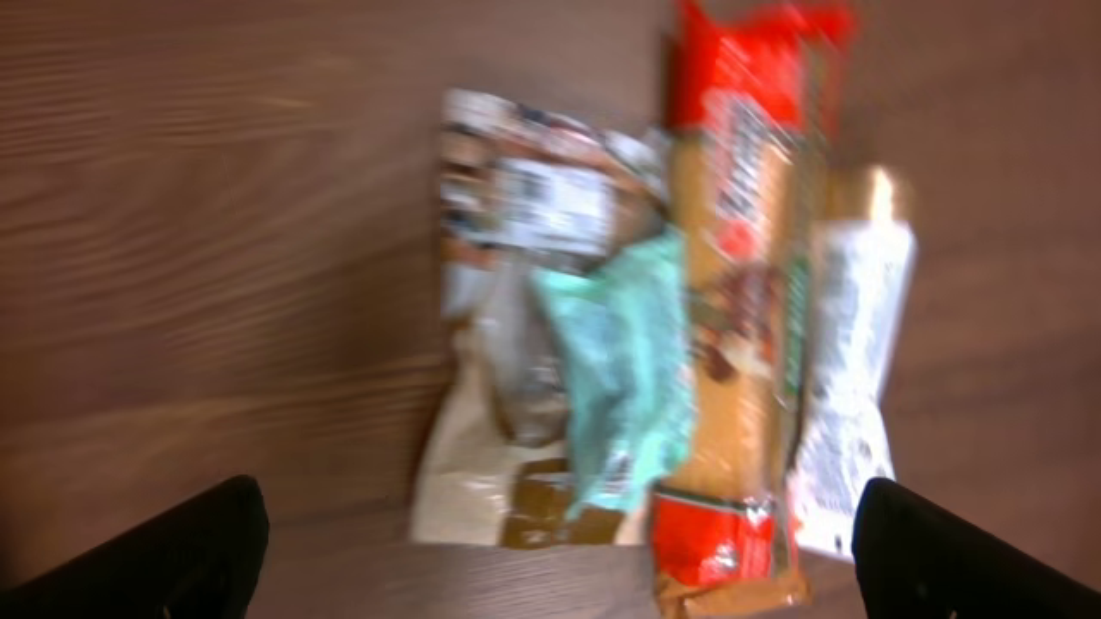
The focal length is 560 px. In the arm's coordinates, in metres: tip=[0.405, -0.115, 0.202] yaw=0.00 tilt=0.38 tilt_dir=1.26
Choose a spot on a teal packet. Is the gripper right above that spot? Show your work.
Teal packet: pixel (613, 310)
Spot straight below the gripper: (507, 348)
Error right in the picture ≈ 0.047 m
Error up in the picture ≈ 0.020 m
Picture right, in the arm's axes = (cos(yaw), sin(yaw)) = (cos(0.00), sin(0.00)) = (1.000, 0.000)
Picture up, in the arm's axes = (-sin(yaw), cos(yaw)) = (0.000, 1.000)
Move = error right × picture right + error up × picture up = 0.047 × (1.000, 0.000) + 0.020 × (0.000, 1.000) = (0.047, 0.020) m
Target = tip + move = (0.405, -0.115) + (0.047, 0.020) = (0.452, -0.095) m
Length of the move = √(0.047² + 0.020²) = 0.051 m
Lined up (within 0.02 m)? 0.051 ≥ 0.02, so no
